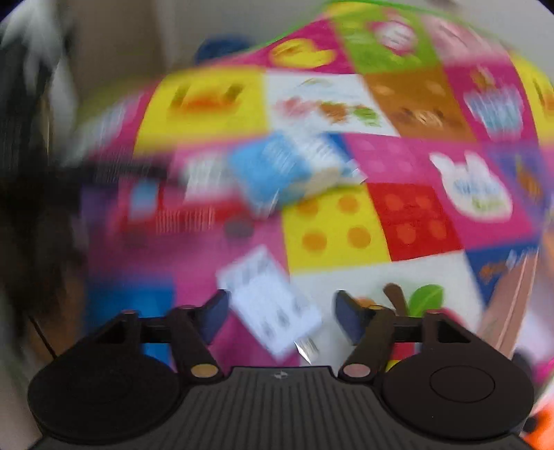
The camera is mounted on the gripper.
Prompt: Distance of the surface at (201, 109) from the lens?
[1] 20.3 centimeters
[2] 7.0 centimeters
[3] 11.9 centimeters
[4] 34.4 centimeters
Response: [4] 34.4 centimeters

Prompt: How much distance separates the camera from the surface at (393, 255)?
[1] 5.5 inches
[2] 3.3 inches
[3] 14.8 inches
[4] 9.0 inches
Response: [4] 9.0 inches

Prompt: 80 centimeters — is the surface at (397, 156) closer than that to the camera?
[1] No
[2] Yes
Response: [2] Yes

